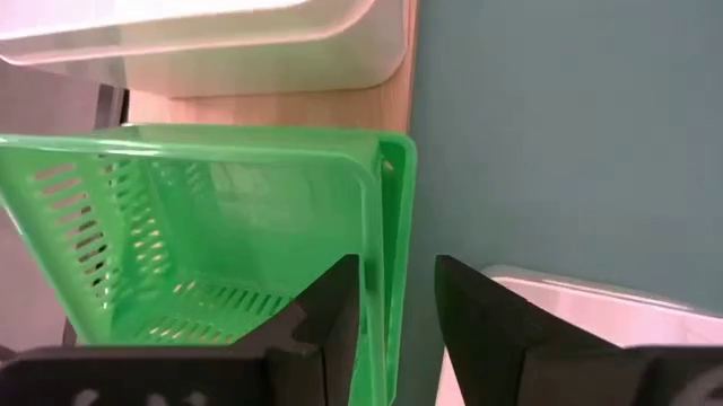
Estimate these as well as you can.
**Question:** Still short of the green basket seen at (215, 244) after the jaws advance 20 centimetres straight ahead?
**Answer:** No

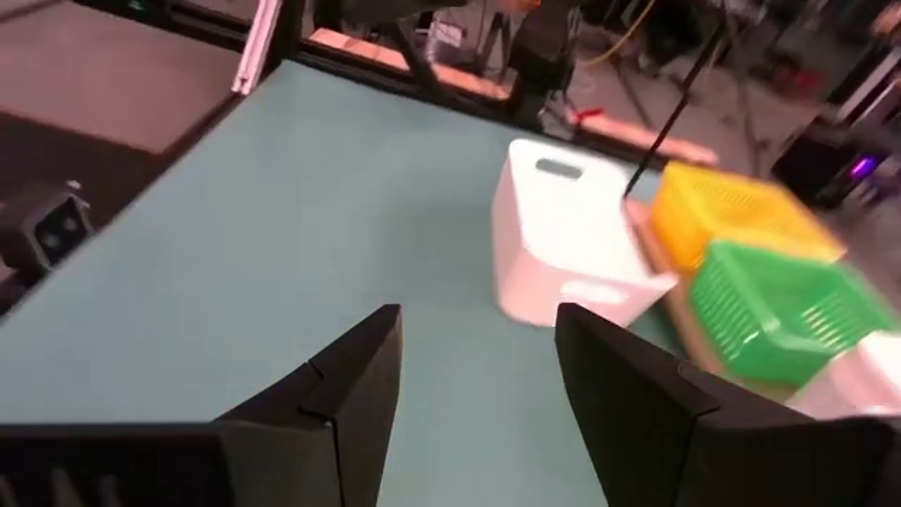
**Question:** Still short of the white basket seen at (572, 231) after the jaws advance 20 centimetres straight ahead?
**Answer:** Yes

